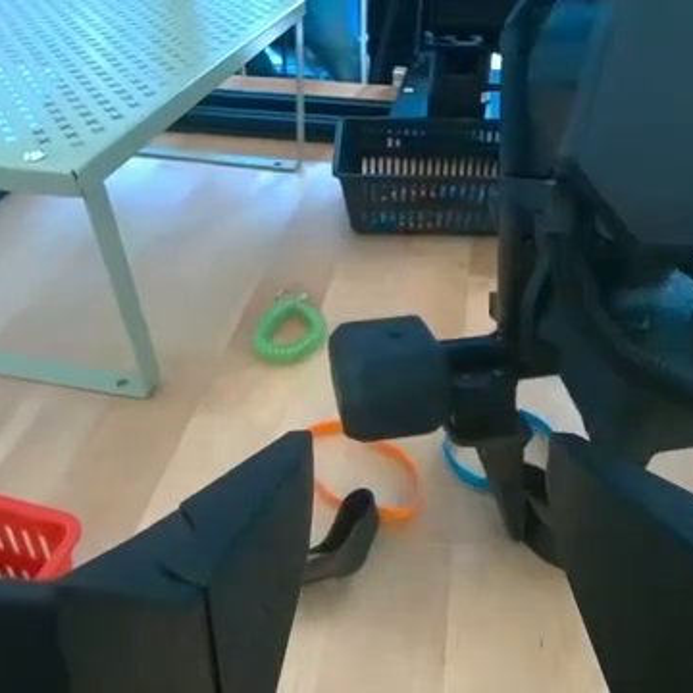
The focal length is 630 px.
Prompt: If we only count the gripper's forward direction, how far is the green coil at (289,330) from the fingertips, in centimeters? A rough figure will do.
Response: 27

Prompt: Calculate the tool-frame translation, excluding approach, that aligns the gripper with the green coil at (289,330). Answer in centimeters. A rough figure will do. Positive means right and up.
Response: [-6, -6]

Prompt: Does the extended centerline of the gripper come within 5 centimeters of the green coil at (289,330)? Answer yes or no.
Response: no

